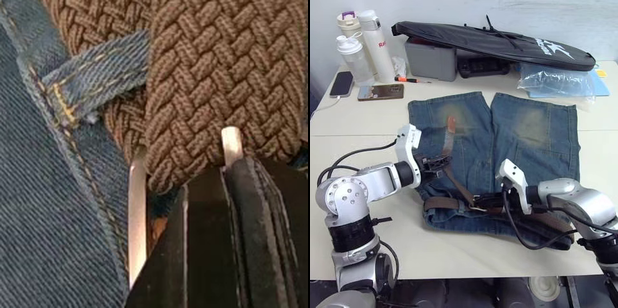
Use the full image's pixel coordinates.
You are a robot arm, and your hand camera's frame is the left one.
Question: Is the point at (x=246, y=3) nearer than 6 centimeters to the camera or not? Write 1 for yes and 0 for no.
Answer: 0

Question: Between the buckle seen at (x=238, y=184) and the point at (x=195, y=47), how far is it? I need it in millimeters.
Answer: 29

